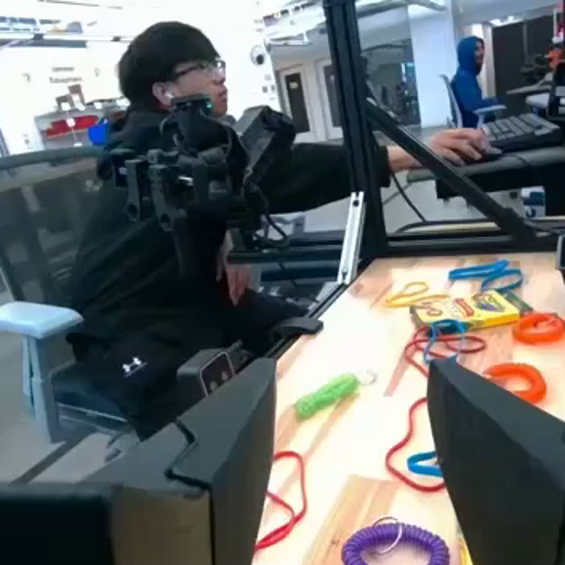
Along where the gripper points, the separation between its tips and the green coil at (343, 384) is 12.4 inches.
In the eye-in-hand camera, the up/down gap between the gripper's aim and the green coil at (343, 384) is 7.5 inches down.
